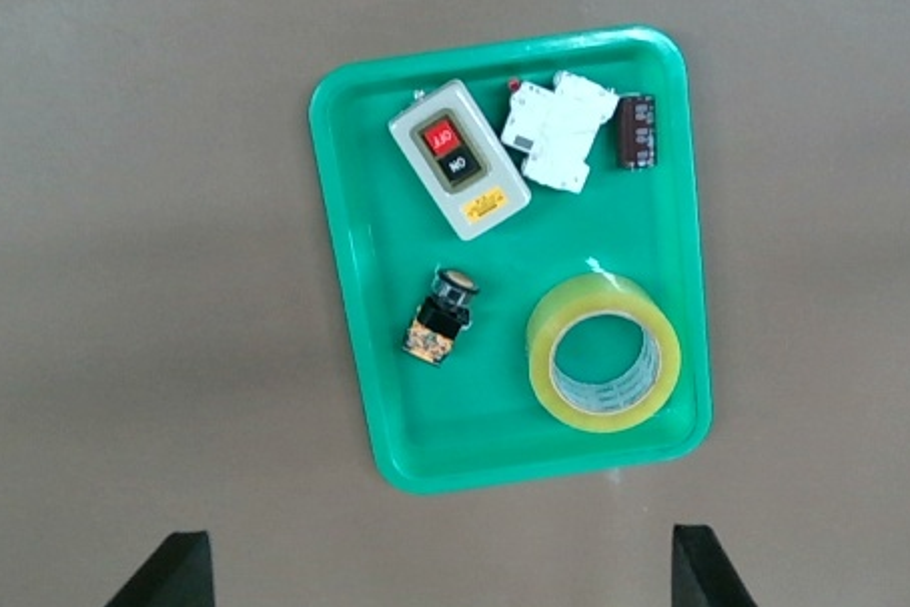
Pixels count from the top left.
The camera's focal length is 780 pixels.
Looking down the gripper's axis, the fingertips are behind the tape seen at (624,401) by 412 mm.
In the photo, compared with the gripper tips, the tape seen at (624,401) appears higher.
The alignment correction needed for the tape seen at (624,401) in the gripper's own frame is 106 mm right and 89 mm down.
